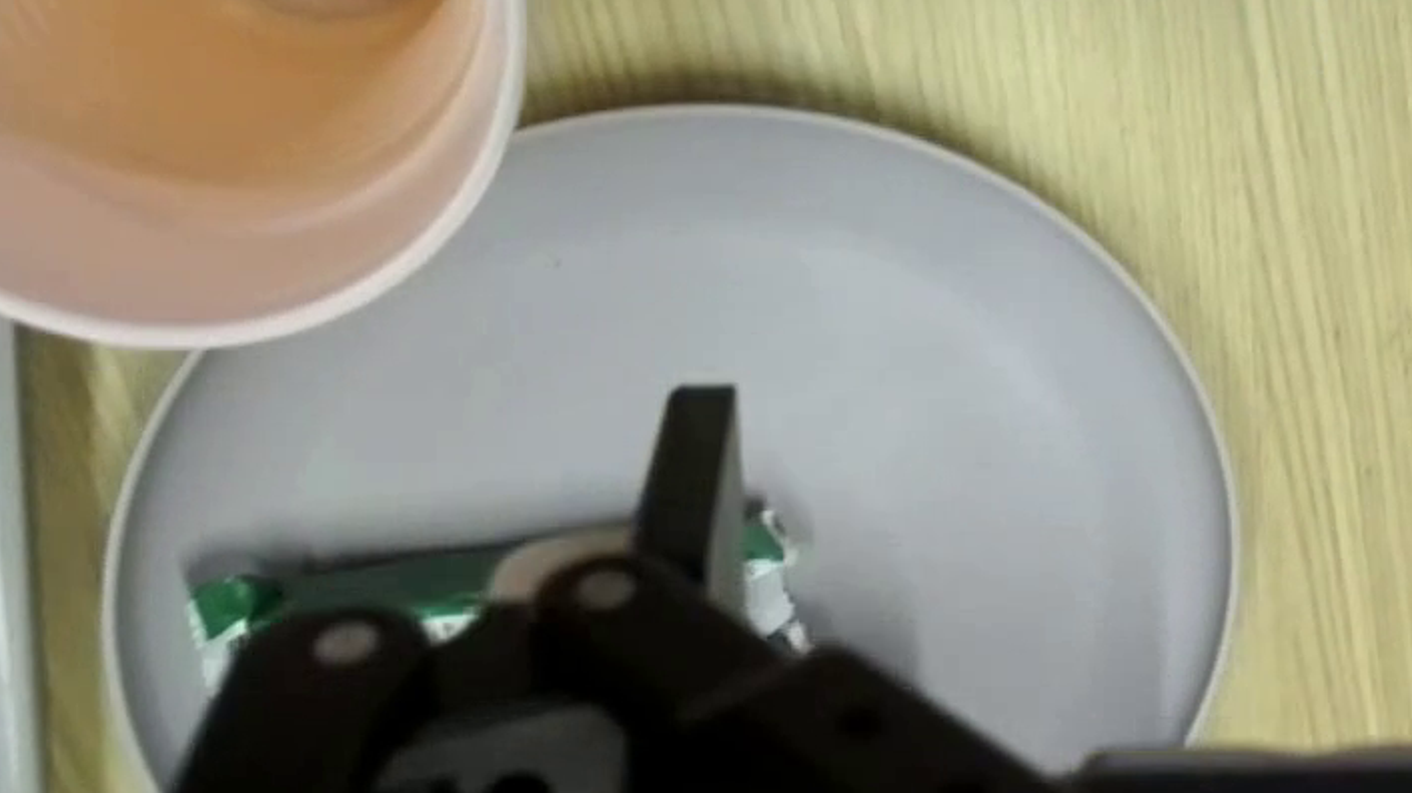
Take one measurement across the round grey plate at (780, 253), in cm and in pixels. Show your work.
Physical size ≈ 24.3 cm
Edge pixels: (138, 448), (1215, 432)
Size in pixels = √((1215 − 138)² + (448 − 432)²) = 1077 px
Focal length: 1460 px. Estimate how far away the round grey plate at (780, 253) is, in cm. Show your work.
Depth = focal length × physical size / size in pixels = 1460 × 24.3 / 1077 = 32.9 cm
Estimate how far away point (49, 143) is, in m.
0.215
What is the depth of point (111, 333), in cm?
19.2
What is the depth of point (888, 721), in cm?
9.0
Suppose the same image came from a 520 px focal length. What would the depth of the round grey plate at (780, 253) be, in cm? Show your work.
Depth = focal length × physical size / size in pixels = 520 × 24.3 / 1077 = 11.7 cm
